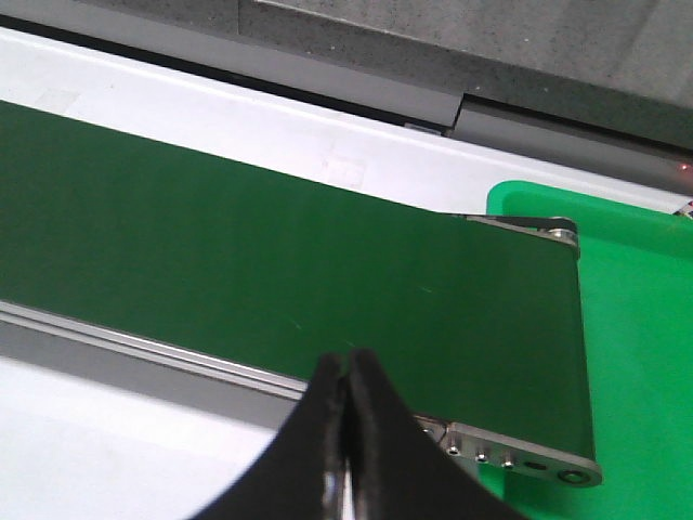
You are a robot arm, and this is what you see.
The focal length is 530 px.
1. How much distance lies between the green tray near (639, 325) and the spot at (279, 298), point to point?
28.6 centimetres
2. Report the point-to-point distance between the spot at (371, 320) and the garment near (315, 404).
I'd need a view that shows the garment, and this one doesn't.
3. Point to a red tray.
This photo doesn't show any red tray.
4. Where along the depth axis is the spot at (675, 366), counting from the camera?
39.1 centimetres
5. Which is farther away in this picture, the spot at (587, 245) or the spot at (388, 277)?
the spot at (587, 245)
